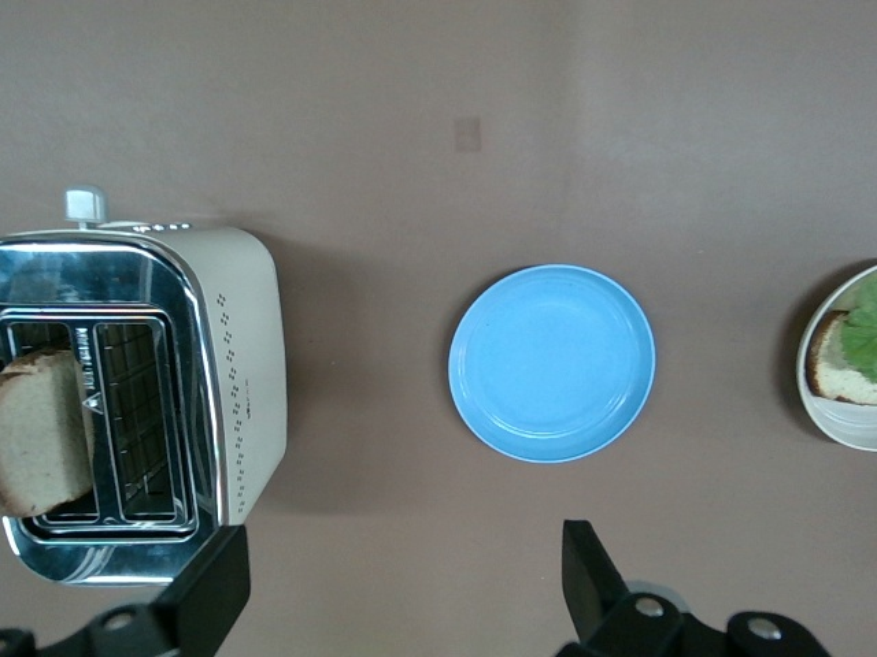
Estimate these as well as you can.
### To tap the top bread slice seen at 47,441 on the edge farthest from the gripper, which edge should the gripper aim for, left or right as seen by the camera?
left

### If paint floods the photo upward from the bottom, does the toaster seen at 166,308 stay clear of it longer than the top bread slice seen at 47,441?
yes

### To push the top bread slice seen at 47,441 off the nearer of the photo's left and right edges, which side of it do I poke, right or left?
right

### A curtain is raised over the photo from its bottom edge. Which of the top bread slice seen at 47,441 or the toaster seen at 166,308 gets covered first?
the top bread slice

